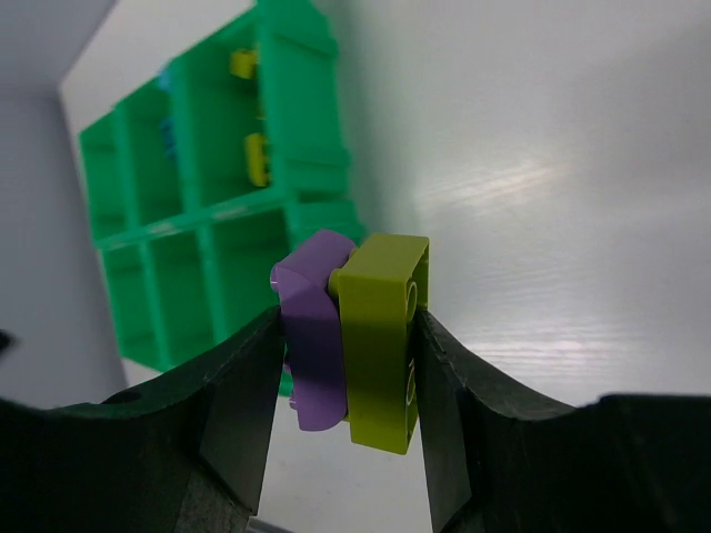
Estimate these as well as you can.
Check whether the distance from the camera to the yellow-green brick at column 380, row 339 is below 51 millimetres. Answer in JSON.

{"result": false}

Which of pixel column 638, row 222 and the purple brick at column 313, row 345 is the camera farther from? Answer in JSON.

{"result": "pixel column 638, row 222"}

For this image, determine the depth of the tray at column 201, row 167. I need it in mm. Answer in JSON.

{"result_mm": 372}

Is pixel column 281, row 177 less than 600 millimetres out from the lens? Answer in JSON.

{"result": true}

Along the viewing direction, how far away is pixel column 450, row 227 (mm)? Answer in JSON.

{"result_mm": 316}

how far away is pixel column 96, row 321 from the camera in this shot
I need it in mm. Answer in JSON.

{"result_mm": 763}

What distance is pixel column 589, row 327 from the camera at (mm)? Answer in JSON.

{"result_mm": 266}

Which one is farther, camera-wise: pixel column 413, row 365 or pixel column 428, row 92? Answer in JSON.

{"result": "pixel column 428, row 92"}

